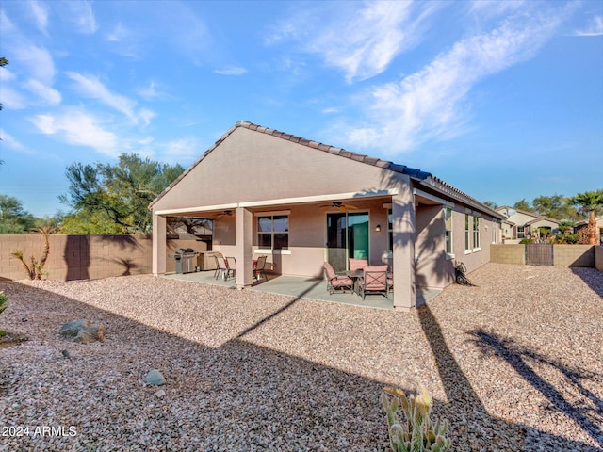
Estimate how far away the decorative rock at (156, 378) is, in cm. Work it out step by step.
Edge pixels: (144, 380), (166, 380)
Physical size ≈ 27.7 cm
Size in pixels = 166 - 144 = 22 px
Focal length ≈ 300 px
Distance from the camera = focal length × physical size / size in pixels = 300 × 27.7 / 22 = 377.7 cm
